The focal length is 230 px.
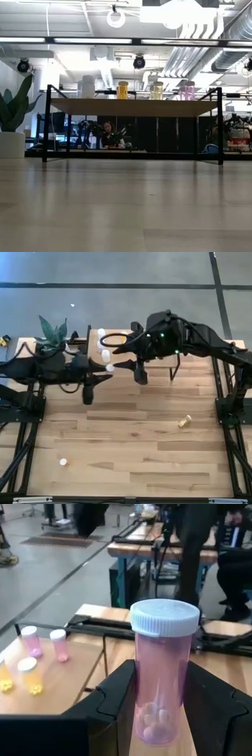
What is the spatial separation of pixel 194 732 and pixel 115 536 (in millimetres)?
1904

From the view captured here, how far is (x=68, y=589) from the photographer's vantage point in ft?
9.96

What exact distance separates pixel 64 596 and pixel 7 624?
2.484ft

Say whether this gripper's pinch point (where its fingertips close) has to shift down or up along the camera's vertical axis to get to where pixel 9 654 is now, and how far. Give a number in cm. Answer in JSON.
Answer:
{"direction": "down", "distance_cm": 3.0}

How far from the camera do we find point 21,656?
46.0 cm

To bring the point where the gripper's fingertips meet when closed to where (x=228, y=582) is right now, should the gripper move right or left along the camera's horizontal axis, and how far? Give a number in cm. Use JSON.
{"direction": "right", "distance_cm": 84.1}

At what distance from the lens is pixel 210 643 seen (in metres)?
0.67

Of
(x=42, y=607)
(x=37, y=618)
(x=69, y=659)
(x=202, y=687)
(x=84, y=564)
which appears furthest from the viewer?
(x=84, y=564)

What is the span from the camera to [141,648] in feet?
0.30

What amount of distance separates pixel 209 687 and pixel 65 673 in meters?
0.37

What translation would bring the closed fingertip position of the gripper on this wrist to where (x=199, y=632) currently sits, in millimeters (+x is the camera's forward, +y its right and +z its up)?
(584, 212, 10)

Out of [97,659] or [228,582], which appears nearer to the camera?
[97,659]

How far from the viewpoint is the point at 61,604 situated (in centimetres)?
272.1

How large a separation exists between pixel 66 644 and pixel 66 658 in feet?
0.09

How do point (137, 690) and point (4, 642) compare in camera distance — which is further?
point (4, 642)

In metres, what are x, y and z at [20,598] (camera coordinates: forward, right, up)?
(2.878, -1.292, 0.391)

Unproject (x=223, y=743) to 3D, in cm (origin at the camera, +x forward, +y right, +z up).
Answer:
(6.1, 2.8, -3.2)

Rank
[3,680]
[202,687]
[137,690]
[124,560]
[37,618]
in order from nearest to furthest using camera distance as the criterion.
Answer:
[202,687]
[137,690]
[3,680]
[124,560]
[37,618]

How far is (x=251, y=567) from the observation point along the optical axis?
167.3cm

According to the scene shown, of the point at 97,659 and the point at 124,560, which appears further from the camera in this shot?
the point at 124,560

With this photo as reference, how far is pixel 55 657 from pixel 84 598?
7.999 ft

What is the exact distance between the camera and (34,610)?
2.63m

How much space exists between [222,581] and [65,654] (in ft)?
5.81

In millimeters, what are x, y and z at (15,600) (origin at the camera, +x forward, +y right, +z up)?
(2829, -1328, 350)

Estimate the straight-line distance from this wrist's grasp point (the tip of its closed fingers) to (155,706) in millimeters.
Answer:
18

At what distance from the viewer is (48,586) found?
3149 millimetres

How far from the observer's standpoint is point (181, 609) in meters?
0.09
